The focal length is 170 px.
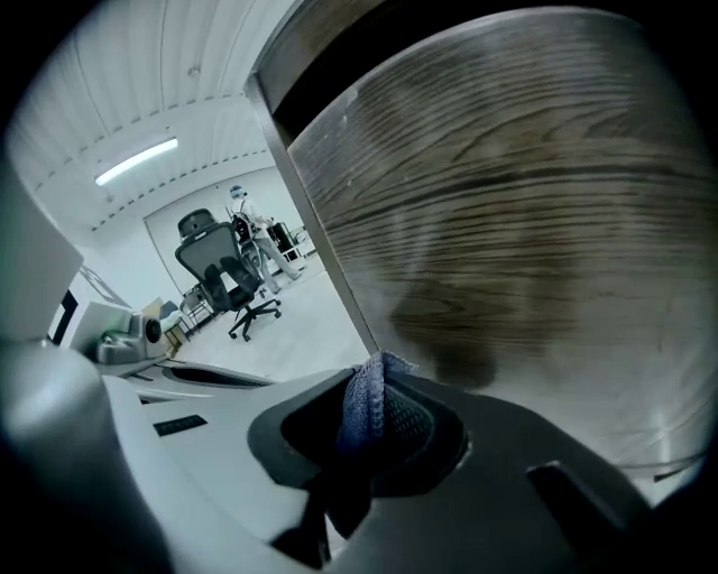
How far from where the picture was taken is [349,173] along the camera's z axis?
0.076 metres

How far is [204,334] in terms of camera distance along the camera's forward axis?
6.841 ft

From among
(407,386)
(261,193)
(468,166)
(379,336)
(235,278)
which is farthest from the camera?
(261,193)

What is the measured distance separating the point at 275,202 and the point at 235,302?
356.0cm

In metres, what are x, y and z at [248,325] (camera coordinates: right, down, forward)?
(-1.062, 0.368, 1.430)

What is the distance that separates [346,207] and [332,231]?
2.1 centimetres

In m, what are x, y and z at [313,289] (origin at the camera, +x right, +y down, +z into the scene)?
(-0.533, 0.032, 1.907)

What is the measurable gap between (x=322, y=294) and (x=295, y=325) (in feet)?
1.512

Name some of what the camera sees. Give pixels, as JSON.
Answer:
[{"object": "cloth", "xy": [365, 398]}, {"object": "wood-grain cabinet door", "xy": [526, 224]}]

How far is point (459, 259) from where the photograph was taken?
69 millimetres

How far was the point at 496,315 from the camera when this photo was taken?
0.228 ft

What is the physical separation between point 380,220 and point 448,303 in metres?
0.056

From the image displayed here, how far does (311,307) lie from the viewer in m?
1.505

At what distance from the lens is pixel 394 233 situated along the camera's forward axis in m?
0.082

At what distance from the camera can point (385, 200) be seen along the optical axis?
75 millimetres

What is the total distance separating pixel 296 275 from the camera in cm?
270.3

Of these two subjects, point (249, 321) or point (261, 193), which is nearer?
point (249, 321)

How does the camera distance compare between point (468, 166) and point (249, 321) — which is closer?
point (468, 166)
